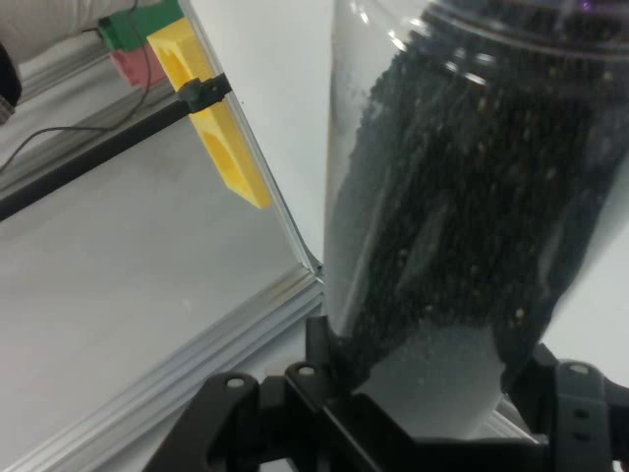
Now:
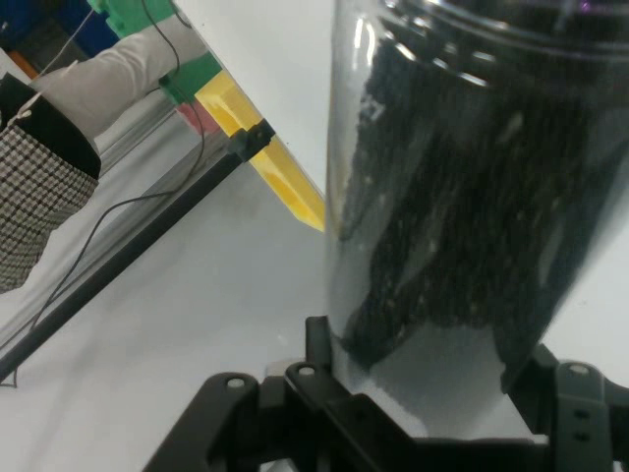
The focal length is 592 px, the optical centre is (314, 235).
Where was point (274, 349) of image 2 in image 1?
[178, 312]
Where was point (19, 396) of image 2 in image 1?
out of view
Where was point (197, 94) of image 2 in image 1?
[149, 38]
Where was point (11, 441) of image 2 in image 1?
out of view
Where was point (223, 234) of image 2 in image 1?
[141, 190]
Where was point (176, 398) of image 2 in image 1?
[64, 346]
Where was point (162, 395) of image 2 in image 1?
[49, 341]
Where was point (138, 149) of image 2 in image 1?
[60, 88]
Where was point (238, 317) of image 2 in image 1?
[144, 275]
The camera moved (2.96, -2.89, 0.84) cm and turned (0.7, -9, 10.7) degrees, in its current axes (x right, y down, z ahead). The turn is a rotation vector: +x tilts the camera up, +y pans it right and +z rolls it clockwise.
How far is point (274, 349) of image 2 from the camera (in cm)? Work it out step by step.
In image 1: (178, 312)
Lens distortion: small
Corrected for the turn = (178, 312) rotated by (-0.7, 9, -10.7) degrees = (289, 333)
Disparity in y = 333 − 349 = -16 px
Pixels from centre = 333 − 235 = 98 px
Depth = (focal length × move down − pixels from centre × move ahead) ÷ disparity = (592 × (-2.89) − 98 × 0.84) ÷ (-16) = (-1710.88 − 82.32) ÷ (-16) = -1793.2 ÷ (-16) = 112.1 cm
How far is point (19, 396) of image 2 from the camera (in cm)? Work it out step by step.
In image 1: out of view, so can't triangulate
Depth by eye ≈ 141.5 cm
